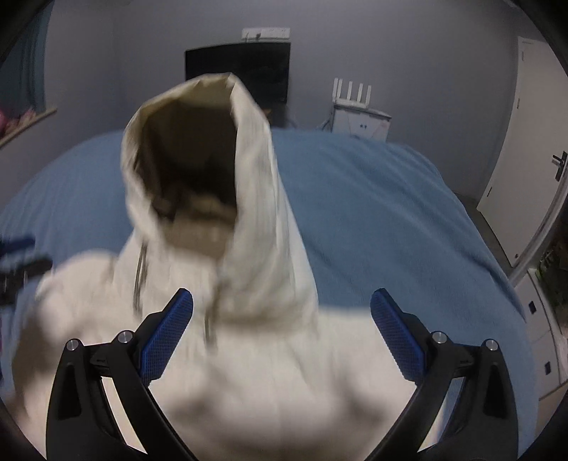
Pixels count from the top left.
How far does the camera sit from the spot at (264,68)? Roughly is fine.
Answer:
Estimated at 111 cm.
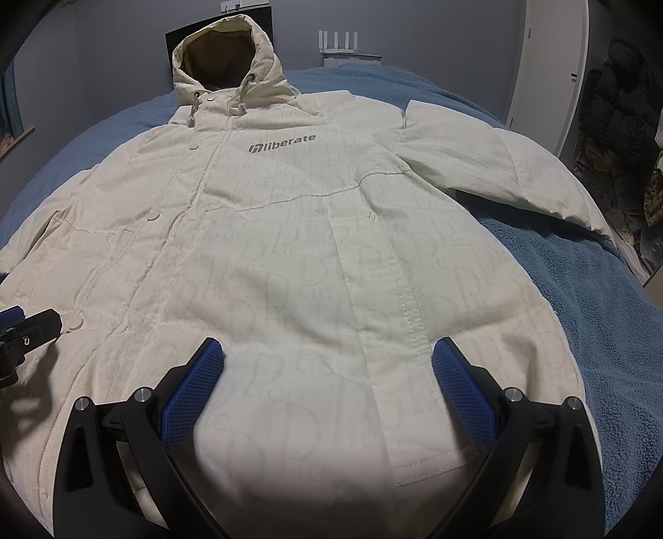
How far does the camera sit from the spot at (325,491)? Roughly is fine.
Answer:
Estimated at 7 cm.
